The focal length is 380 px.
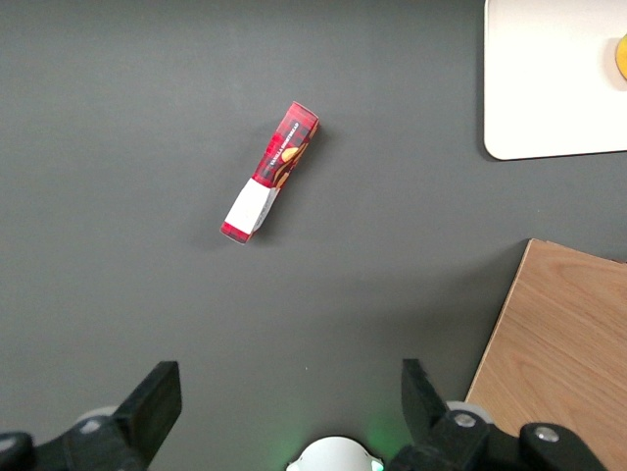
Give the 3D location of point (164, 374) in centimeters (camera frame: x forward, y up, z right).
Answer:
(13.4, -4.7, -5.4)

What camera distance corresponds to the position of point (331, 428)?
719mm

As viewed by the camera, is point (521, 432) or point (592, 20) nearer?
point (521, 432)

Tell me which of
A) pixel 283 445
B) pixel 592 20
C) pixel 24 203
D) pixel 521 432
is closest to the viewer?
pixel 521 432

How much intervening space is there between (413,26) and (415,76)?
0.238ft

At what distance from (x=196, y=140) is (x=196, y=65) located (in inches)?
4.58

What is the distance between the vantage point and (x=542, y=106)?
608 millimetres

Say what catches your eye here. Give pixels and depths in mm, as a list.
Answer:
- red cookie box (270, 173): 525 mm
- tray (548, 88): 603 mm

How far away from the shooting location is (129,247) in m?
0.652

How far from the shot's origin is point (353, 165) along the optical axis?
24.70 inches

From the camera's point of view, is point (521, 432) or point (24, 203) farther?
point (24, 203)

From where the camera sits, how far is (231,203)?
63.9cm

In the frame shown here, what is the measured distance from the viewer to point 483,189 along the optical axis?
2.085 feet

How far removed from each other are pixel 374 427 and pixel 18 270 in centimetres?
70.3

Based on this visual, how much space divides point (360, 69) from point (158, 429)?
591 millimetres

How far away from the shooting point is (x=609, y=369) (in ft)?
1.473

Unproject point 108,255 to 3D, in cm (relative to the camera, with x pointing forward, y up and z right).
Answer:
(65.5, -2.6, -36.0)

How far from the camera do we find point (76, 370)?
69.6 cm
